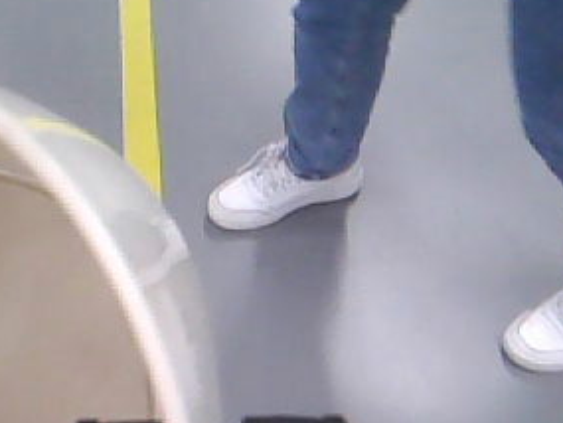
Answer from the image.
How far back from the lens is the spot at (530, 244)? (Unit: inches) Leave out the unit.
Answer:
55.3
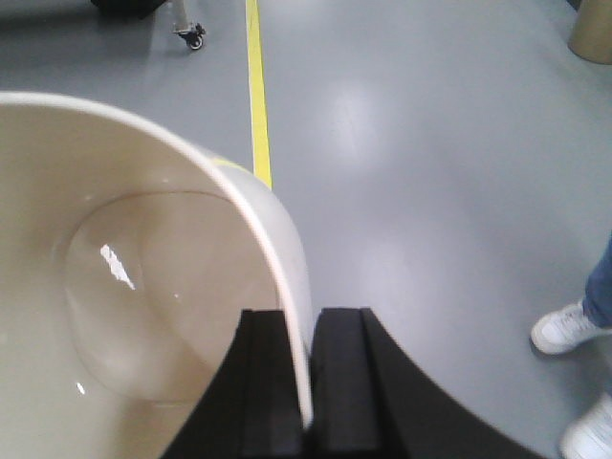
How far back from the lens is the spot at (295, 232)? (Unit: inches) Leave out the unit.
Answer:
6.0
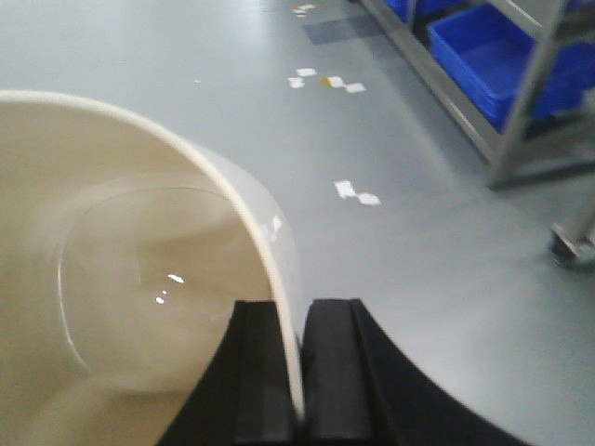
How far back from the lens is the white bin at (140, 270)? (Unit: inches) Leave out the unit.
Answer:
8.4
